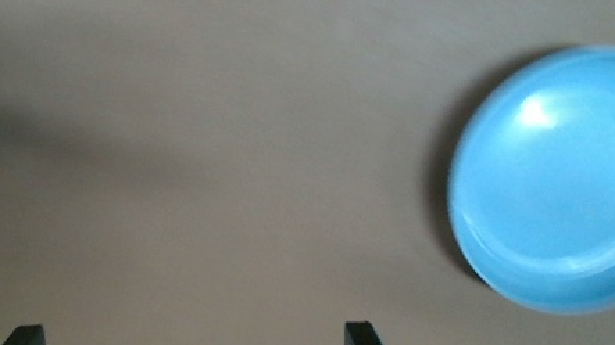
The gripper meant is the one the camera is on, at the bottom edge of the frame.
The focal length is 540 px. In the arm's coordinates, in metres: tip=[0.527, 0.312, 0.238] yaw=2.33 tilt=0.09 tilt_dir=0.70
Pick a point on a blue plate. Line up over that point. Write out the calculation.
Blue plate: at (567, 179)
Spot straight below the gripper: (215, 151)
Offset right in the image ~ 0.265 m
Offset up in the image ~ -0.024 m
Image right, in the arm's axes = (cos(yaw), sin(yaw)) = (cos(2.33), sin(2.33)) = (-0.688, 0.725)
Image up, in the arm's axes = (-sin(yaw), cos(yaw)) = (-0.725, -0.688)
Move = offset right * image right + offset up * image up = 0.265 * (-0.688, 0.725) + (-0.024) * (-0.725, -0.688) = (-0.165, 0.209) m
Target = tip + move = (0.527, 0.312) + (-0.165, 0.209) = (0.362, 0.521) m
Length of the move = sqrt((-0.165)**2 + 0.209**2) = 0.266 m
Lined up to begin with (within 0.02 m)? 0.266 >= 0.02, so no
